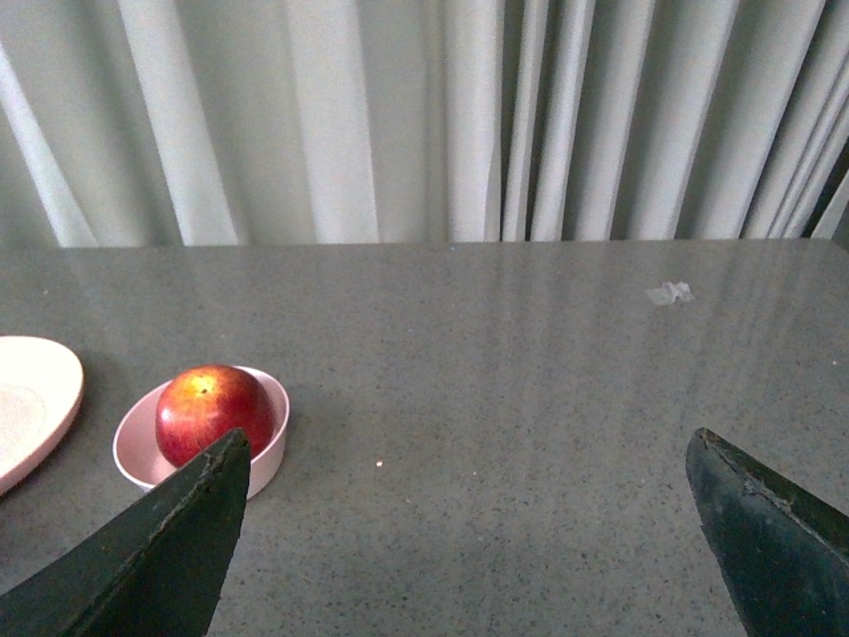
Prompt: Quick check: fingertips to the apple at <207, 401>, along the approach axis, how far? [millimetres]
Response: 193 mm.

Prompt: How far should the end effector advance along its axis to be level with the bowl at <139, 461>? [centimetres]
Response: 19.5 cm.

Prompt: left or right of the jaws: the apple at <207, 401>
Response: Left.

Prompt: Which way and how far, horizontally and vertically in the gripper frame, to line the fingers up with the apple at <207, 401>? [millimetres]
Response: 149 mm left and 143 mm down.

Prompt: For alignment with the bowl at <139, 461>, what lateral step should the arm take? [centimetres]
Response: 20.9 cm left.

